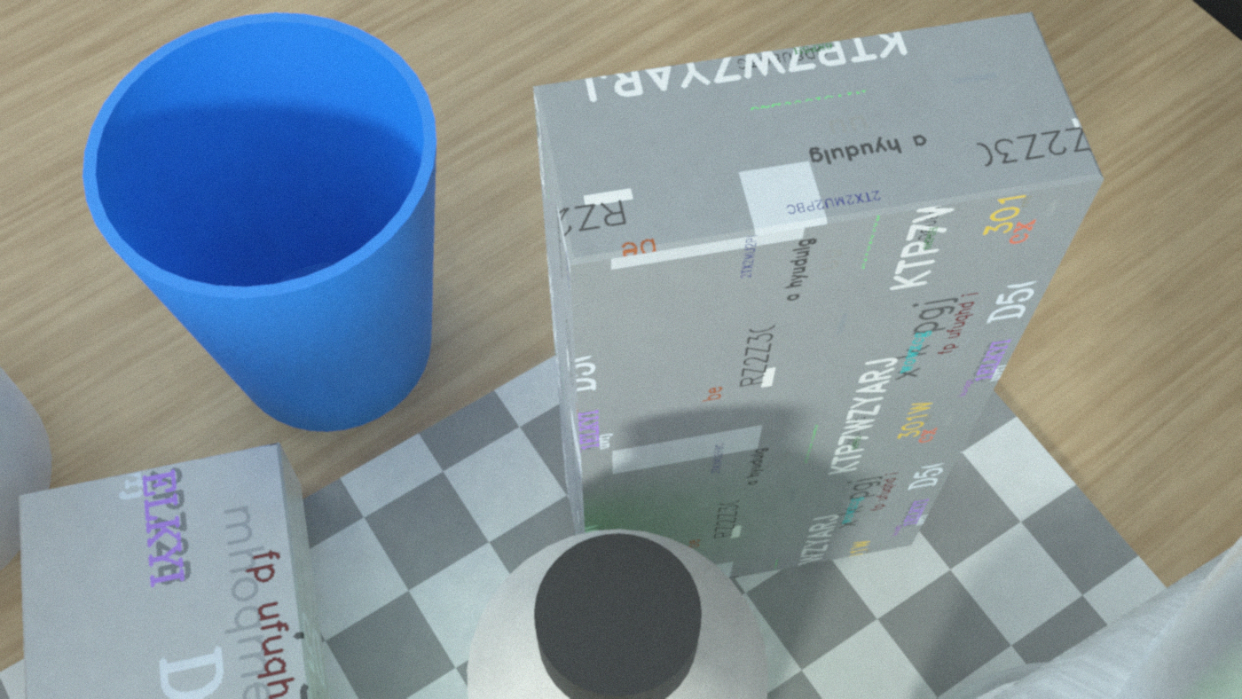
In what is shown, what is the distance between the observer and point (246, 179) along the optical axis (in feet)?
1.29

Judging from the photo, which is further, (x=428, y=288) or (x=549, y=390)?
(x=549, y=390)

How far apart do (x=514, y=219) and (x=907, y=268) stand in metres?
0.21

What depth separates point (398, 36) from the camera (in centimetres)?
47.9

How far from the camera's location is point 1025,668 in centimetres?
34.1

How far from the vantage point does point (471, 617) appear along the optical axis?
1.247ft

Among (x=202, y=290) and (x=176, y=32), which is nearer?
(x=202, y=290)

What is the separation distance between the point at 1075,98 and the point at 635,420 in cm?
25.5

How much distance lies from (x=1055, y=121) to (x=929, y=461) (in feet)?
0.38

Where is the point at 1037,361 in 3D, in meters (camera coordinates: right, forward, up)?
(0.124, 0.421, -0.004)

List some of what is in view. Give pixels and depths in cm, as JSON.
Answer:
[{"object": "cup", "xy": [276, 201], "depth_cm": 40.5}]

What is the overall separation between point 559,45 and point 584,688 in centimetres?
28.4

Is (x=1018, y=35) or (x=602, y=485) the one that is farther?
(x=602, y=485)

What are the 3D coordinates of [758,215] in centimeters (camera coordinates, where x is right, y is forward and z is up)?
(2.3, 23.1, 2.2)

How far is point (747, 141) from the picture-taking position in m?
0.24

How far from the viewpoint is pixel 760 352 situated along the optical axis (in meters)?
0.27

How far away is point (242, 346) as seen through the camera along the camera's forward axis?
1.137 ft

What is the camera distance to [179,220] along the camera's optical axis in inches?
14.86
